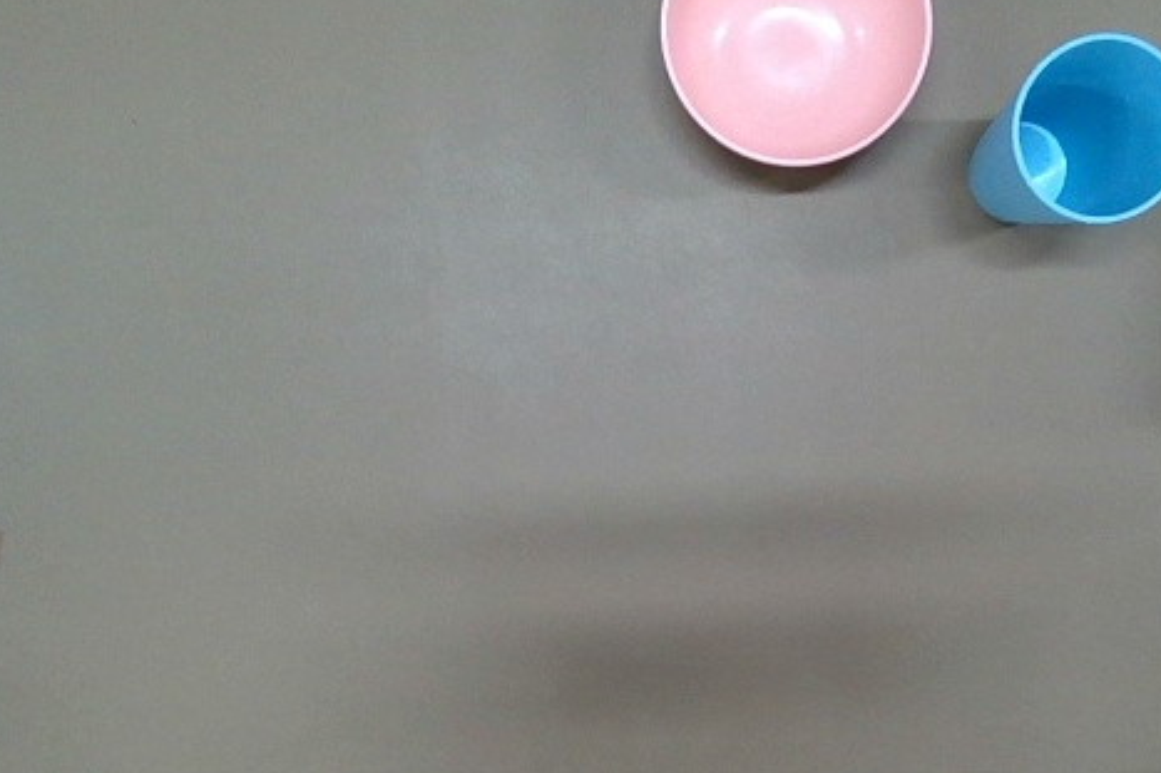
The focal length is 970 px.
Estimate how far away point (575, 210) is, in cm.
53.6
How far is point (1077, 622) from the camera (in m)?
0.56
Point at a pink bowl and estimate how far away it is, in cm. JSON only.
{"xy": [794, 18], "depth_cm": 50.9}
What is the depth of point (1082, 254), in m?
0.54
